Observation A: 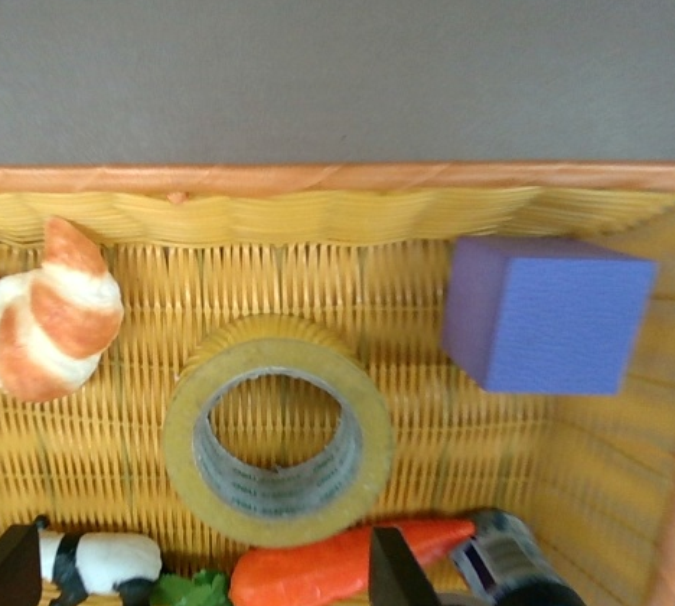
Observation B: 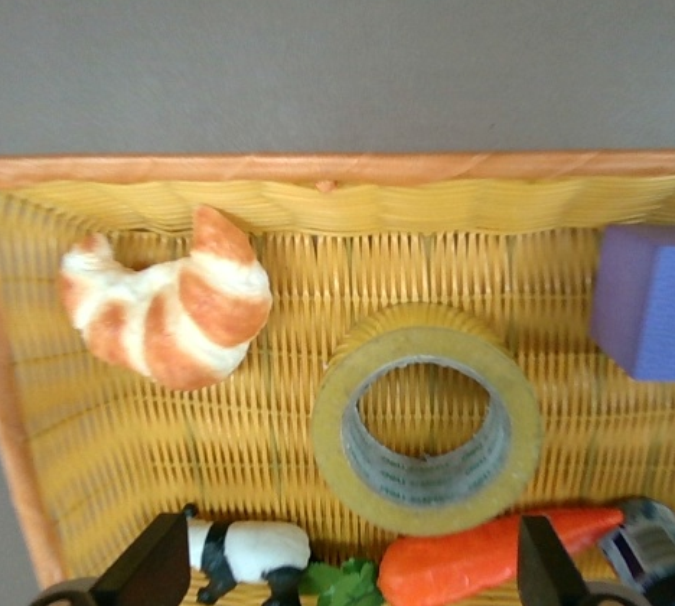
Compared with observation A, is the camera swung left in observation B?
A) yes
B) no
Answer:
A) yes
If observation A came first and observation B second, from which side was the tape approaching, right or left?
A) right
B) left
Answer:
B) left
